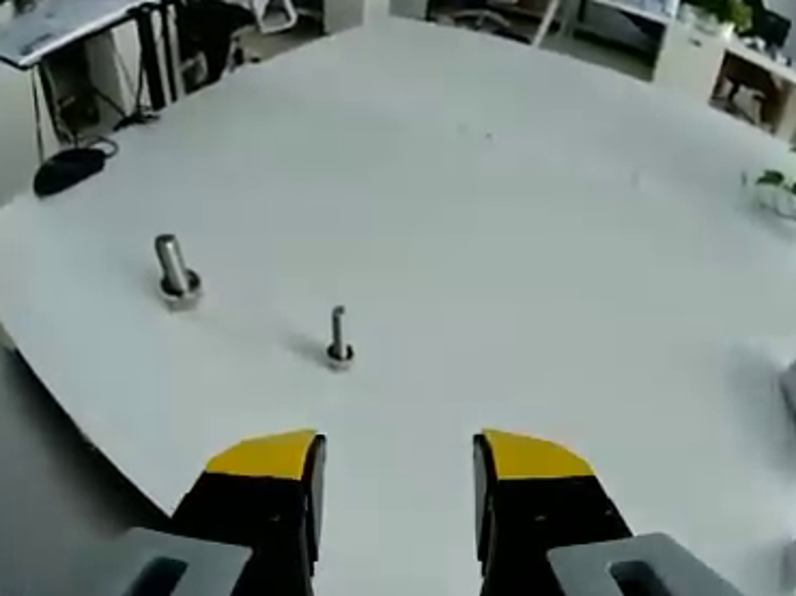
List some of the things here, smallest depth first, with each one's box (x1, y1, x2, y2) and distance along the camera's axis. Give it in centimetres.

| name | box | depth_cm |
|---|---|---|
| metal bolt | [327, 306, 355, 370] | 31.4 |
| metal bolt | [155, 235, 200, 308] | 34.7 |
| black computer mouse | [32, 146, 108, 198] | 48.9 |

